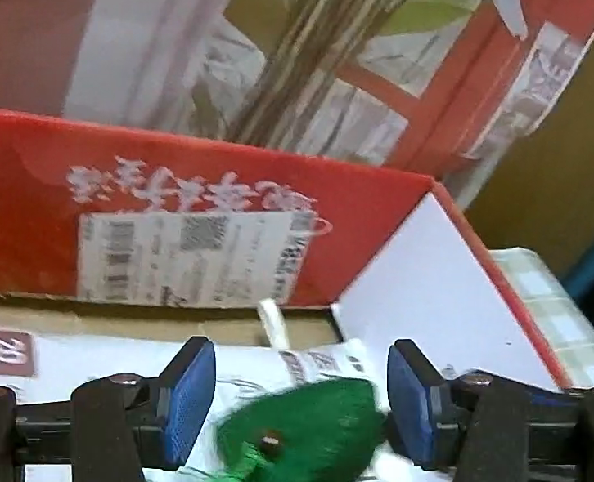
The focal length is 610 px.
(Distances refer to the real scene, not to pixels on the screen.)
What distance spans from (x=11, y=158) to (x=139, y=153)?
59 mm

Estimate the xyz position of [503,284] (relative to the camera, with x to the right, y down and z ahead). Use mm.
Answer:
(103, 23, 294)

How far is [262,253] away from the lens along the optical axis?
1.109ft

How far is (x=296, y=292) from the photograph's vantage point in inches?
14.48

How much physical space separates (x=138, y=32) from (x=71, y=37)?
0.152ft

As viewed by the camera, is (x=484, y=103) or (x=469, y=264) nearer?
(x=469, y=264)

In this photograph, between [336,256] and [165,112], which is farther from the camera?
[165,112]

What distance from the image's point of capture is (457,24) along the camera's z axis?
0.45m

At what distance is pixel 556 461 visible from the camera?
9.0 cm

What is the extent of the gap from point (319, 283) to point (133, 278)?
0.11 meters

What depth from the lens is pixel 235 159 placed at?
291mm

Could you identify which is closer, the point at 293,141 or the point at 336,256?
the point at 336,256

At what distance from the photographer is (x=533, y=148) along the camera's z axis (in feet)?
1.84

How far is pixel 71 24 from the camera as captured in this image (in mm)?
364

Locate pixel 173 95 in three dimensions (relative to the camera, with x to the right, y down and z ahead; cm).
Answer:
(-9.2, -10.6, 43.8)

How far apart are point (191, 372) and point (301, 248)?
233mm

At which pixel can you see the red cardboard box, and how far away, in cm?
(163, 187), 28.8 cm

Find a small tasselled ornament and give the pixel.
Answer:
(298, 452)

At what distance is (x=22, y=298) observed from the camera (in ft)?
1.02
